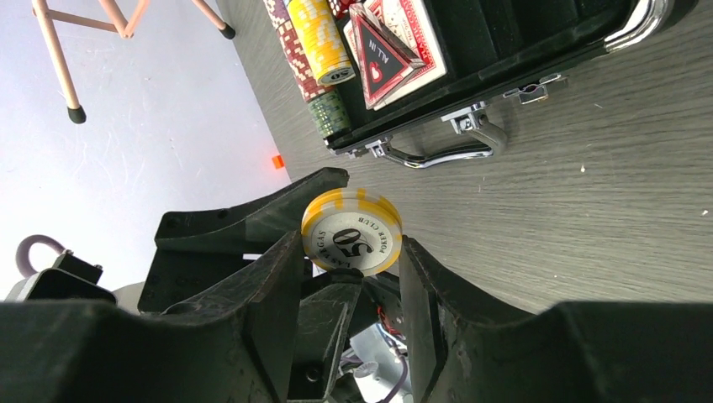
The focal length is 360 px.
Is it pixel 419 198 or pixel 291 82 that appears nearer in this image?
pixel 419 198

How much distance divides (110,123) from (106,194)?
125 millimetres

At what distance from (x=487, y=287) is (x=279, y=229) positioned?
0.186 meters

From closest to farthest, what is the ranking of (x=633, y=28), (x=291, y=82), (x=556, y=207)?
(x=633, y=28) < (x=556, y=207) < (x=291, y=82)

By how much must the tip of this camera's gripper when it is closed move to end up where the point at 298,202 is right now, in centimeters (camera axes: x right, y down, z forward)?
(-2.7, -1.7, 3.5)

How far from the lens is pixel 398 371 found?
593 mm

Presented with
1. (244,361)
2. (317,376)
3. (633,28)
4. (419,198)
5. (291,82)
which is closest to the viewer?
(244,361)

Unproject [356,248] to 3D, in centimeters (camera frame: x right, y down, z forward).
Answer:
(-0.1, 1.8, 14.5)

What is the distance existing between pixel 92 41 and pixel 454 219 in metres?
0.693

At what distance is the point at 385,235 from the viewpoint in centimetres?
14.1

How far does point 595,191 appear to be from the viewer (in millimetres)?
180

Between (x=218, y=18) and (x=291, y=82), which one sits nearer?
(x=291, y=82)

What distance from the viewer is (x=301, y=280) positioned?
5.41 inches

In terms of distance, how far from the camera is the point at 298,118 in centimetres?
52.2

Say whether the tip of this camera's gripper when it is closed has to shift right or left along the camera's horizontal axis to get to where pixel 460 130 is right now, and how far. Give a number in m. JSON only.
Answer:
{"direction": "right", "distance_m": 0.059}

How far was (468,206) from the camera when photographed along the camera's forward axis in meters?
0.273

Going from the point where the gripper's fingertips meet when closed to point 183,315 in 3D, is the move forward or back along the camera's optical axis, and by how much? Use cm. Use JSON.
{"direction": "back", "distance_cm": 8.1}

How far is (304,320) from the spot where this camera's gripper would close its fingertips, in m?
0.039

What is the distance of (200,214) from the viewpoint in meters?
0.215

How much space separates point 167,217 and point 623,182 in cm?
24.2

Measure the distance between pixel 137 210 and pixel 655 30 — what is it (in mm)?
738

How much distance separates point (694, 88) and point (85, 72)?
787 mm

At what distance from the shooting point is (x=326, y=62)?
0.281 m

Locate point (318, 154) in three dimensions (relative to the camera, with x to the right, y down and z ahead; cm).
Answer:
(-5.7, -6.8, 51.8)

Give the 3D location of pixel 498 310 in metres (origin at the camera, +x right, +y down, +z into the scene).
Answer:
(0.028, 0.022, 0.073)

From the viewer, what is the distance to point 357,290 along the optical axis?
5.73 inches
